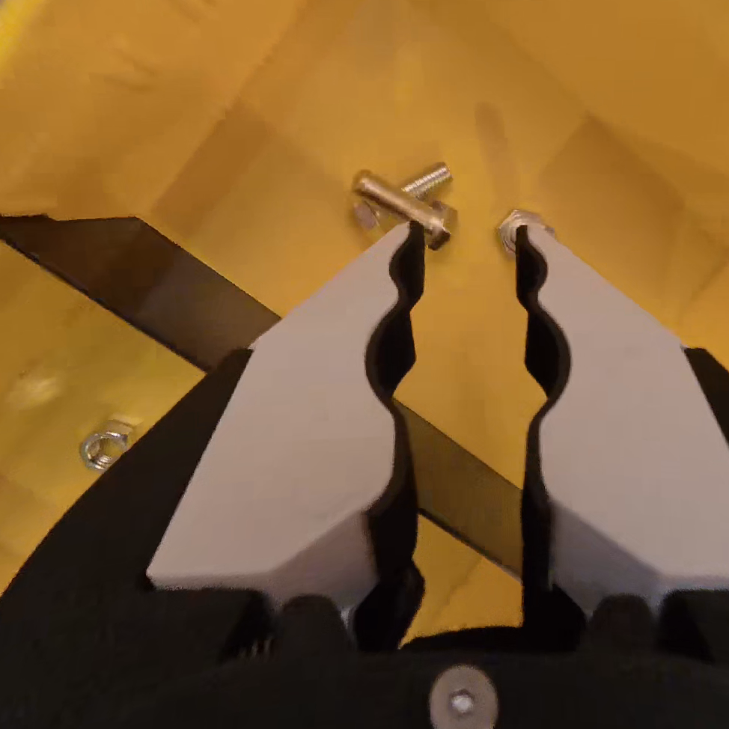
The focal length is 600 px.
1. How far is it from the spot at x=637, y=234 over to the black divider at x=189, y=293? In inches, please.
Approx. 6 inches
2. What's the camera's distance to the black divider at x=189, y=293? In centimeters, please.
Approx. 19 centimeters
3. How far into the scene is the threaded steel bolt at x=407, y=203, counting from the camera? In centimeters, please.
Approx. 21 centimeters
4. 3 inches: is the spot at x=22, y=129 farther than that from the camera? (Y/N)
Y
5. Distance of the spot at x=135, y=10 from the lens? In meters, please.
Approx. 0.14 meters
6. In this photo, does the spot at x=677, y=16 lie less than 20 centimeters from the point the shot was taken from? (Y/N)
Y
